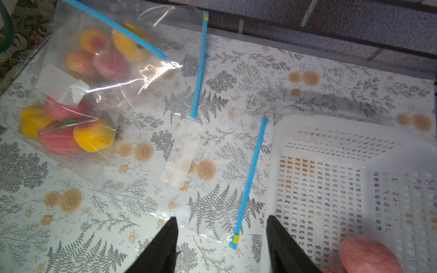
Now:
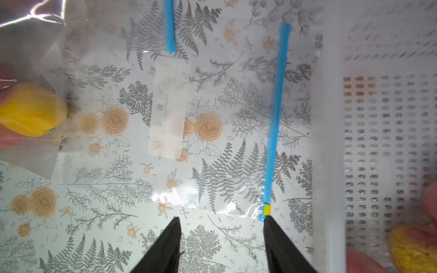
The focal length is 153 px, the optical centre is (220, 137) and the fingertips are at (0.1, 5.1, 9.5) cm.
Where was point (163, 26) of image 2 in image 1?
[191, 101]
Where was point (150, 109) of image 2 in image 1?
[170, 149]
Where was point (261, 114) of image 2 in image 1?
[242, 169]
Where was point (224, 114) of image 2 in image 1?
[218, 164]
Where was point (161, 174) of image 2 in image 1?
[165, 197]
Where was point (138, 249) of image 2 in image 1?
[133, 254]
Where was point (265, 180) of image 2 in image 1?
[238, 216]
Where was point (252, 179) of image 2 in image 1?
[229, 213]
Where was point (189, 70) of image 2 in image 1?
[201, 131]
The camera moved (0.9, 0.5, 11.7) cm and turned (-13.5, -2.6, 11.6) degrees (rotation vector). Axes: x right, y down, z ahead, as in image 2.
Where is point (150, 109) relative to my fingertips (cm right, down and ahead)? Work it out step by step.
Same point in image 1: (170, 149)
Lens distortion: small
Corrected for the turn = (170, 149) rotated by (13.5, 2.6, -11.6) degrees = (177, 122)
Parallax in x = 177 − 150 = 27 px
Pixels from centre = 177 − 220 = -43 px
Depth = (focal length × move right − pixels from centre × move ahead) / parallax = (153 × 0.9 − (-43) × 11.7) / 27 = (137.7 − (-503.1)) / 27 = 640.8 / 27 = 23.7 cm
Right of the camera ≈ -10.8 cm
Down from the camera ≈ -4.1 cm
From the fingertips = (right, down, depth) − fingertips = (-10.8, -4.1, 23.7) − (0.1, 5.1, 9.5) = (-10.9, -9.2, 14.2) cm
Between the fingers? no
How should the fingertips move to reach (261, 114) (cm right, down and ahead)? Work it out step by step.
Same point in image 1: (242, 169)
Lens distortion: small, but non-square pixels can throw off triangulation
Depth by eye ≈ 22.2 cm
Right of the camera ≈ 5.9 cm
Down from the camera ≈ -3.1 cm
From the fingertips = (right, down, depth) − fingertips = (5.9, -3.1, 22.2) − (0.1, 5.1, 9.5) = (5.8, -8.2, 12.7) cm
Between the fingers? no
